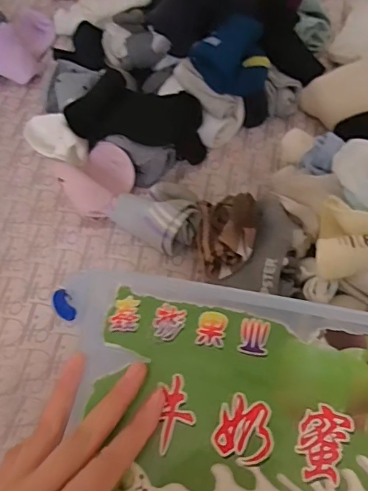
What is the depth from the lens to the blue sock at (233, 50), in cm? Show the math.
Opposite edges: (199, 74), (261, 25)
Physical size parallel to the image plane ≈ 9.5 cm
Size in the image = √((261 − 199)² + (74 − 25)²) = 79 px
Focal length ≈ 470 px
Depth = focal length × physical size / size in the image = 470 × 9.5 / 79 = 56.5 cm
